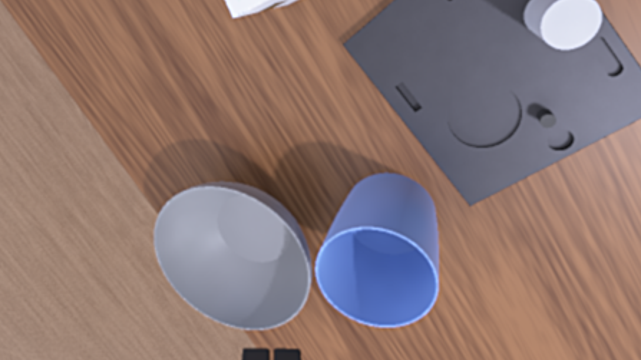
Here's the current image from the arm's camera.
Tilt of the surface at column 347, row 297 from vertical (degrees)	0
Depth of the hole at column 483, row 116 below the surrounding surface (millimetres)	3
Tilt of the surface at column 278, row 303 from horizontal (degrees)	63
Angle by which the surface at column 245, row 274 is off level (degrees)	46
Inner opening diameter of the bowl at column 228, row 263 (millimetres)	143
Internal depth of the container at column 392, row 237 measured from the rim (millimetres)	84
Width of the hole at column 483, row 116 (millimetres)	48
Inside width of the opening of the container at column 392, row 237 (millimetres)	79
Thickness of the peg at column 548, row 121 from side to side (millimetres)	9
